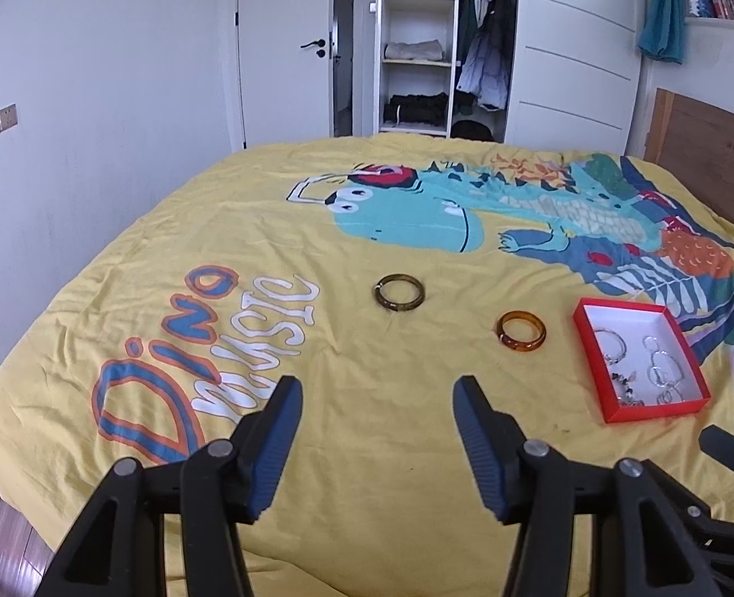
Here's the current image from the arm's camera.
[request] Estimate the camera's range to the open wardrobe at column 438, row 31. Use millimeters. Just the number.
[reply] 1528
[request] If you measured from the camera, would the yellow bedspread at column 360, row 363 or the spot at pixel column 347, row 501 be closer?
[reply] spot at pixel column 347, row 501
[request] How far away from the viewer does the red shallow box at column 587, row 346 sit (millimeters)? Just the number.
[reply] 414
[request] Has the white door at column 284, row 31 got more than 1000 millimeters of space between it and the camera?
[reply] yes
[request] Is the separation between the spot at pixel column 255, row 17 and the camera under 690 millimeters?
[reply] no
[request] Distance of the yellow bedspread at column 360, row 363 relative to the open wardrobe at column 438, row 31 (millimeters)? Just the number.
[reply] 2041
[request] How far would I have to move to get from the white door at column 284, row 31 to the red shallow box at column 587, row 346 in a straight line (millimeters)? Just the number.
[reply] 2171
